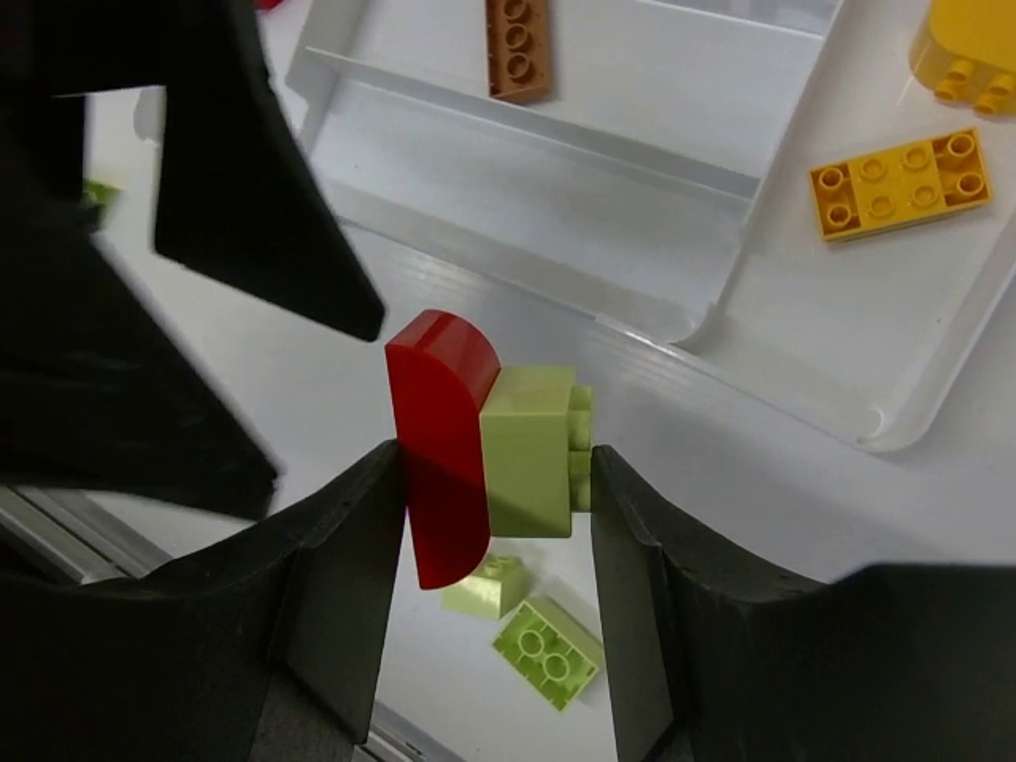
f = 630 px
If your eyes travel up the frame, which of the square lime brick @ <545, 643> or the yellow brick @ <923, 181> is the final one they meet?
=> the yellow brick
To set a sponge in the opposite half of the image from the yellow brick @ <923, 181>, should the robot put it in the left or right half?
=> left
Suppose a robot labels objects in order along a horizontal pass, and the yellow brick @ <923, 181> gets a later label than the square lime brick @ <545, 643>. Did it start at the right or left?
=> left
Treating the image as a 2D array with row 0 at the bottom, is the square lime brick @ <545, 643> in a lower-numbered row than the yellow brick @ <923, 181>?
=> yes
